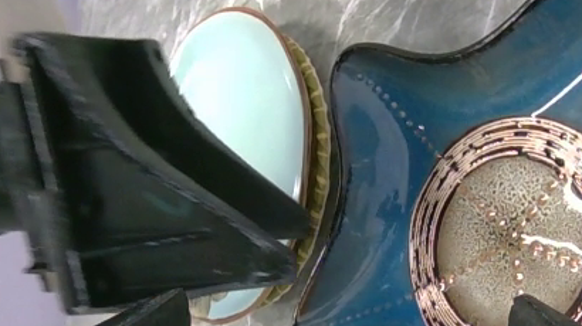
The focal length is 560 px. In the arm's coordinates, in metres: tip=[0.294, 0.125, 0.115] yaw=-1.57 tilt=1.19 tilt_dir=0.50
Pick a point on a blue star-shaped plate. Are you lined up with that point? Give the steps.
Blue star-shaped plate: pixel (554, 104)
Spot straight below the gripper: (562, 297)
Error right in the image ≈ 0.007 m
Error up in the image ≈ 0.073 m
Image right, in the arm's axes = (cos(yaw), sin(yaw)) = (cos(-1.57), sin(-1.57)) = (0.001, -1.000)
Image up, in the arm's axes = (-sin(yaw), cos(yaw)) = (1.000, 0.001)
Move = error right × image right + error up × image up = 0.007 × (0.001, -1.000) + 0.073 × (1.000, 0.001) = (0.073, -0.007) m
Goal = tip + move = (0.294, 0.125) + (0.073, -0.007) = (0.367, 0.118) m
Distance to move = √(0.073² + (-0.007)²) = 0.073 m
Lined up (within 0.02 m)? 0.073 ≥ 0.02, so no
